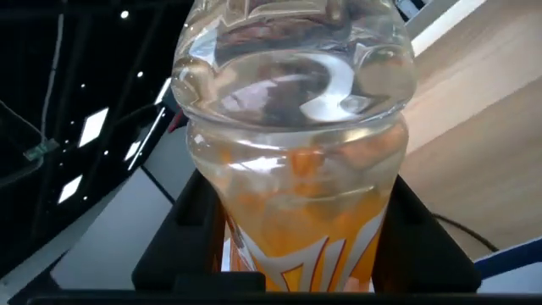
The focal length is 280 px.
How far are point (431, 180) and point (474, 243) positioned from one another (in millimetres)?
137

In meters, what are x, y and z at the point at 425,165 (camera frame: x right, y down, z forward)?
(0.256, 0.022, 0.454)

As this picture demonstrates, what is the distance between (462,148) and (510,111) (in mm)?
77

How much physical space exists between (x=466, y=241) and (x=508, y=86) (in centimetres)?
25.3

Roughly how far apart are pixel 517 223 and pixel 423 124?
0.770 ft

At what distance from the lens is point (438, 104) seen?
0.447 m

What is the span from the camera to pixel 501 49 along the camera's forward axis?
0.380m

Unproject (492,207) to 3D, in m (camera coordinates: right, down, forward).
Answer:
(0.247, 0.062, 0.306)

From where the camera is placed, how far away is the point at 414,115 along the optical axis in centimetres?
47.3

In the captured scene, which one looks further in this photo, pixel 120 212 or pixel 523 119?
pixel 120 212

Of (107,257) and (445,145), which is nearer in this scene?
(445,145)

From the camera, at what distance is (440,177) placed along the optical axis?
0.406 meters

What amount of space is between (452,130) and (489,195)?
0.172m

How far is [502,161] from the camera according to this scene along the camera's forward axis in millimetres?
339

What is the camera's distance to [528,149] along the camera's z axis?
1.061ft

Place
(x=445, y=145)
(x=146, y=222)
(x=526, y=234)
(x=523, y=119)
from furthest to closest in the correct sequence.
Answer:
(x=146, y=222) > (x=445, y=145) > (x=523, y=119) > (x=526, y=234)

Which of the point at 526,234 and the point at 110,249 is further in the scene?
the point at 110,249

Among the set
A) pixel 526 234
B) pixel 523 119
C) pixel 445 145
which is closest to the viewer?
pixel 526 234

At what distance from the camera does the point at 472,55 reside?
1.299 ft

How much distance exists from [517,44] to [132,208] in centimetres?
80.8

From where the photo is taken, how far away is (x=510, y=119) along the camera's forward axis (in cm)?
37.8

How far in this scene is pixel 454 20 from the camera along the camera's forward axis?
0.902ft

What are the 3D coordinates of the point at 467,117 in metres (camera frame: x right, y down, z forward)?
(0.317, -0.056, 0.442)
